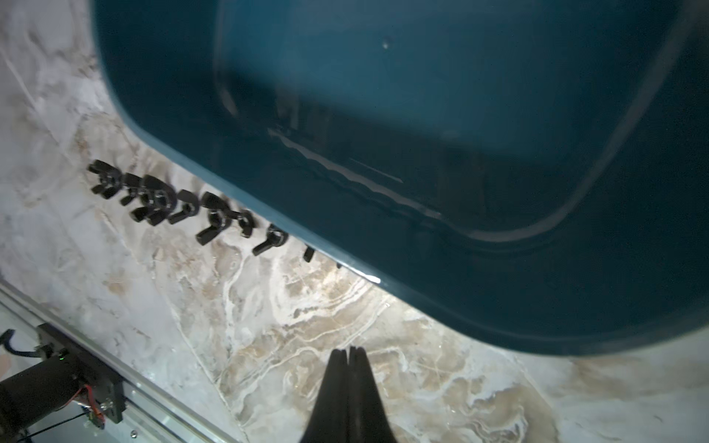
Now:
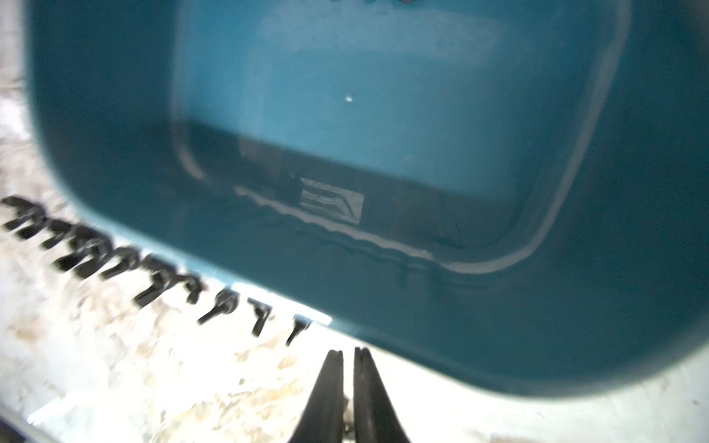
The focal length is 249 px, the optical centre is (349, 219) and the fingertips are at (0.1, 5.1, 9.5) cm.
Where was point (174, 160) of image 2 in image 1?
[214, 99]
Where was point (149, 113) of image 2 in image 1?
[194, 58]
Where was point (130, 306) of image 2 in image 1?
[194, 251]
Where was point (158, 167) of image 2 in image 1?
[199, 103]
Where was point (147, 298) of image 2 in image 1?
[207, 236]
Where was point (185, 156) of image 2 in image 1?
[223, 96]
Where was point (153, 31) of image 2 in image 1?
out of view
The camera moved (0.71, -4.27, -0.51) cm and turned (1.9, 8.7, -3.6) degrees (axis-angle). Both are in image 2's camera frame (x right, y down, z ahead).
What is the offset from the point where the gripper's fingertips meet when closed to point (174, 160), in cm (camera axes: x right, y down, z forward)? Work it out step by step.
Same point in image 1: (214, 99)
Lens distortion: small
Without the rotation = (214, 99) rotated by (-1.9, -8.7, 3.6) degrees = (172, 88)
Shift in y = 88 − 160 = -72 px
Pixels from centre = 88 − 219 = -131 px
Depth = (focal length × move down − pixels from centre × move ahead) / shift = (249 × (-4.27) − (-131) × (-0.51)) / (-72) = (-1063.23 − 66.81) / (-72) = -1130.04 / (-72) = 15.7 cm
Right of the camera ≈ -11.0 cm
Down from the camera ≈ -3.5 cm
Offset = (right, down, depth) − fingertips = (-11.0, -3.5, 15.7) − (0.1, 5.1, 9.5) = (-11.1, -8.6, 6.2) cm
Between the fingers? no
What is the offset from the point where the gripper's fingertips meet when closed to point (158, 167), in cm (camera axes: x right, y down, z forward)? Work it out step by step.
Same point in image 1: (199, 103)
Lens distortion: small
Without the rotation = (199, 103) rotated by (-1.9, -8.7, 3.6) degrees = (153, 90)
Shift in y = 90 − 167 = -77 px
Pixels from centre = 90 − 219 = -129 px
Depth = (focal length × move down − pixels from centre × move ahead) / shift = (249 × (-4.27) − (-129) × (-0.51)) / (-77) = (-1063.23 − 65.79) / (-77) = -1129.02 / (-77) = 14.7 cm
Right of the camera ≈ -11.3 cm
Down from the camera ≈ -2.9 cm
Offset = (right, down, depth) − fingertips = (-11.3, -2.9, 14.7) − (0.1, 5.1, 9.5) = (-11.4, -8.0, 5.2) cm
Between the fingers? no
